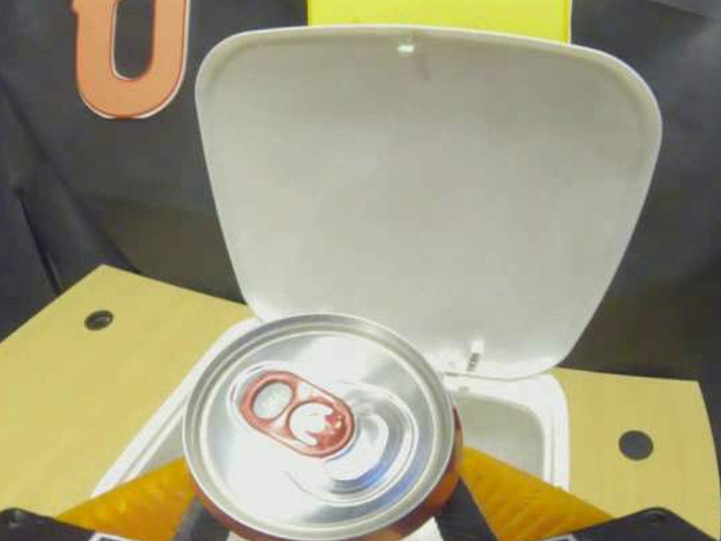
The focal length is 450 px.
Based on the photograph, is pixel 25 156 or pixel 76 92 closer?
pixel 76 92

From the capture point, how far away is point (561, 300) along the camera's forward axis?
189mm

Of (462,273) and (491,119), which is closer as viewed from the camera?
(491,119)

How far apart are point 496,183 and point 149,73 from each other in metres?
0.606

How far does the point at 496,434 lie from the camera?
0.778 feet

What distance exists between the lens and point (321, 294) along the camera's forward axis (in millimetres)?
232

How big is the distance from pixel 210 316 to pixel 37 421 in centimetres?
34.1

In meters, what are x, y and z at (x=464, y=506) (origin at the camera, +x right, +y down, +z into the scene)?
(0.028, 0.071, 0.096)

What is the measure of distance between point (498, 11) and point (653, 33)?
17.4 centimetres

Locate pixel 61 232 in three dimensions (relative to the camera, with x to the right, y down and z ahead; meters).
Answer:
(-0.662, -0.090, 0.789)

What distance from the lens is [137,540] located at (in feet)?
0.229

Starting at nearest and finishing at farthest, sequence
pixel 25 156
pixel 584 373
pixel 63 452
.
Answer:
pixel 63 452
pixel 584 373
pixel 25 156

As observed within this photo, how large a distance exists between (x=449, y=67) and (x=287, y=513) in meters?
0.160

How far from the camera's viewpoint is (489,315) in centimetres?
21.0

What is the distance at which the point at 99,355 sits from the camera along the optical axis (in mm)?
563

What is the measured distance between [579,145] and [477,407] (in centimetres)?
17.0

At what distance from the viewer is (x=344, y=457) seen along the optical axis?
9.2 centimetres

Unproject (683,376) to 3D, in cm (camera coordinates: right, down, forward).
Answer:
(50.1, 18.9, 50.8)

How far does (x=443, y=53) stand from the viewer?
0.131 metres

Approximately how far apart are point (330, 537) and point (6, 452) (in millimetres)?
574

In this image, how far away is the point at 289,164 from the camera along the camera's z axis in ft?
0.593

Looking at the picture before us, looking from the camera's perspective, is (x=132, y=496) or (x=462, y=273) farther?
(x=462, y=273)

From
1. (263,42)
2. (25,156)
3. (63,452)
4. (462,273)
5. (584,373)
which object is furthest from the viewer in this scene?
(25,156)
